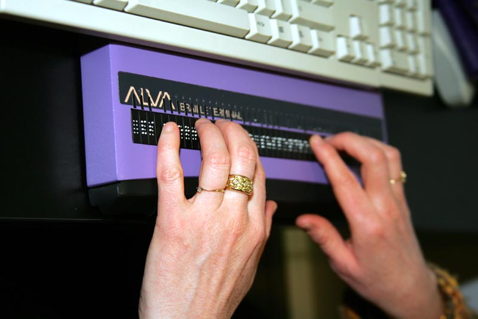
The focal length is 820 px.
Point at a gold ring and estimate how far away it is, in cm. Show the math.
Location: (207, 190)
Edge pixels: (196, 189), (223, 190)
Apparent span = √((223 - 196)² + (190 - 189)²) = 27 px
True span ≈ 1.9 cm
Distance = focal length · true span / apparent span = 820 · 1.9 / 27 = 57.7 cm
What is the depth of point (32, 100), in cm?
55.0
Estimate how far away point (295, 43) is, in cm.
63.4
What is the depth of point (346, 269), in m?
0.71
